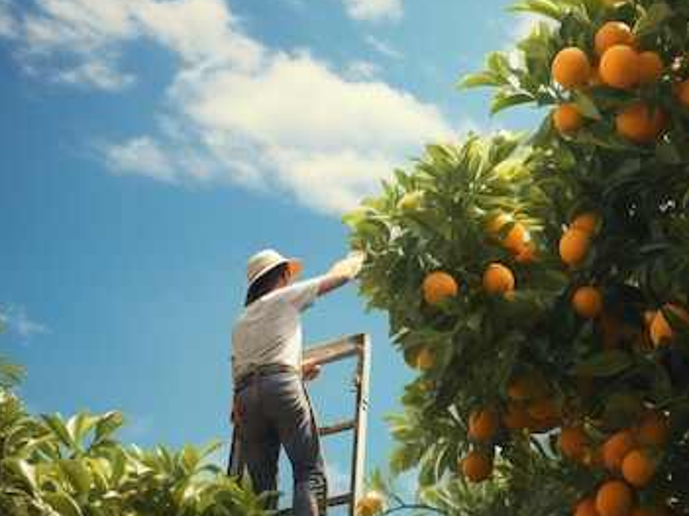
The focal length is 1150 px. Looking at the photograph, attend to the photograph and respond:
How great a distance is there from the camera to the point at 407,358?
3782 millimetres

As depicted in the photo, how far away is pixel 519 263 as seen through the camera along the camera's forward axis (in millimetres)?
3575

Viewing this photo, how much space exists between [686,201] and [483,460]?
3.97ft

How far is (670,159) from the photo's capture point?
2.96 metres

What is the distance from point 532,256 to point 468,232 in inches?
8.7

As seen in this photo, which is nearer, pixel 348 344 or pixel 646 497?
pixel 646 497

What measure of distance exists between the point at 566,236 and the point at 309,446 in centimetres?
170

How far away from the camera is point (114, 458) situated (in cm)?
307

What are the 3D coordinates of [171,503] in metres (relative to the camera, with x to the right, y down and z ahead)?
(-0.45, 0.64, 3.03)

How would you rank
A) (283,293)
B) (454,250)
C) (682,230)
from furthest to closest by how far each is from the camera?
1. (283,293)
2. (454,250)
3. (682,230)

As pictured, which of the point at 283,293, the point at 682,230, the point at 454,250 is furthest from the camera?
the point at 283,293

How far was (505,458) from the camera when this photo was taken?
12.8 ft

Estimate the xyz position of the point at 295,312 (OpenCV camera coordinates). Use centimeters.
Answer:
(-20, 23, 484)

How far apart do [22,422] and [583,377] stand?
1.53 meters

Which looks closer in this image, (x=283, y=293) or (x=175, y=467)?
(x=175, y=467)

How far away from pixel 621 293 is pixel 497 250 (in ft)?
1.45

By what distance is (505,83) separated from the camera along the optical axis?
11.7 ft

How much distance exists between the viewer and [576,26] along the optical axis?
10.8 ft

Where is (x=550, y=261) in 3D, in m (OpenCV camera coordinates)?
(0.63, 0.01, 3.51)

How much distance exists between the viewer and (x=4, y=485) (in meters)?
2.68

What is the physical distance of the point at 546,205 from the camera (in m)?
3.55

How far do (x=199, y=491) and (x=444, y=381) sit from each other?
0.88 meters
